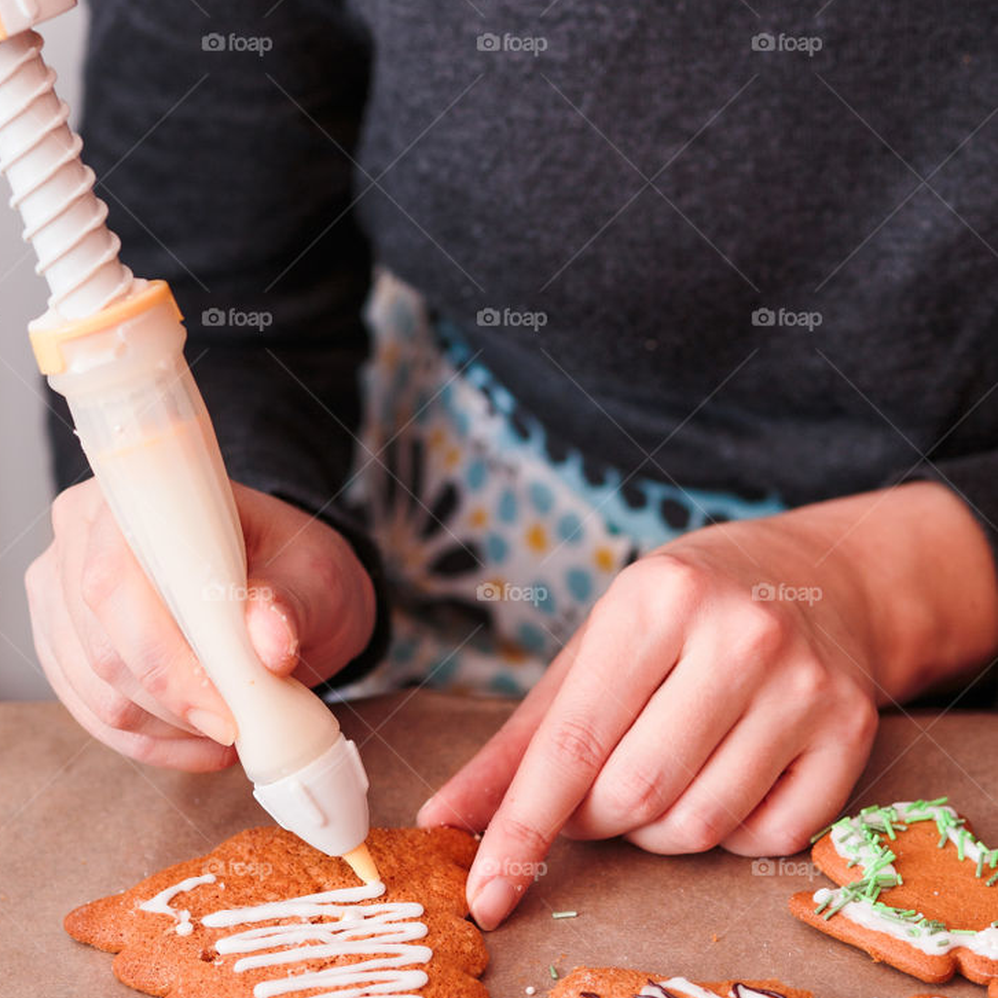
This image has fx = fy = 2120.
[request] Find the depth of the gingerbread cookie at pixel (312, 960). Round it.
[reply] 18 inches
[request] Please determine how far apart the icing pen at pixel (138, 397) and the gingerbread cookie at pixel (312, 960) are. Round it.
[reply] 5 inches
